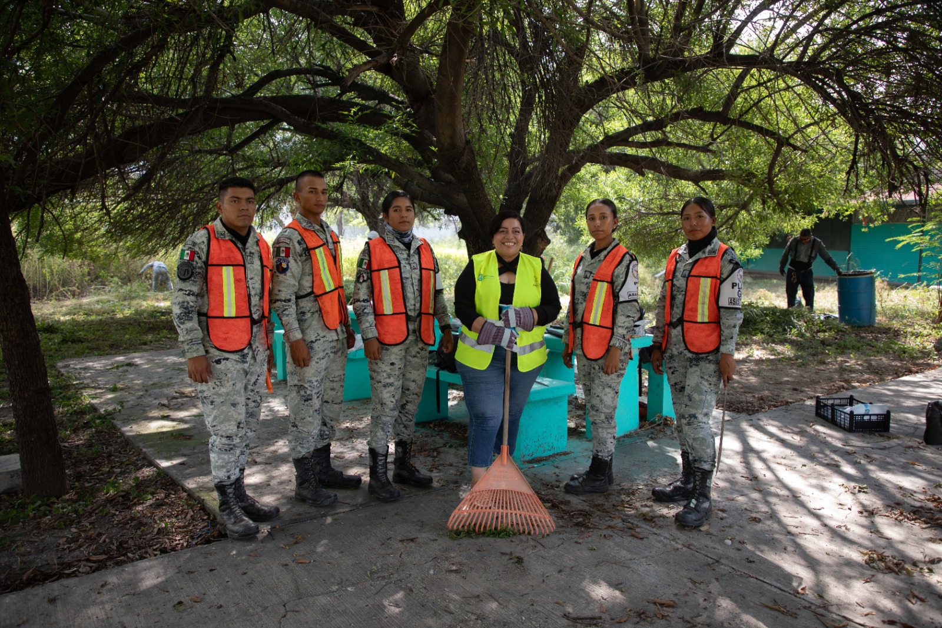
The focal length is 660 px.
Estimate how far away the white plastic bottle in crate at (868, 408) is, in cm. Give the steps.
Endpoints: (843, 408), (888, 408)
Real size ~ 39.3 cm
Apparent size = 888 - 843 = 45 px
Distance = focal length * real size / apparent size = 660 * 39.3 / 45 = 576.4 cm
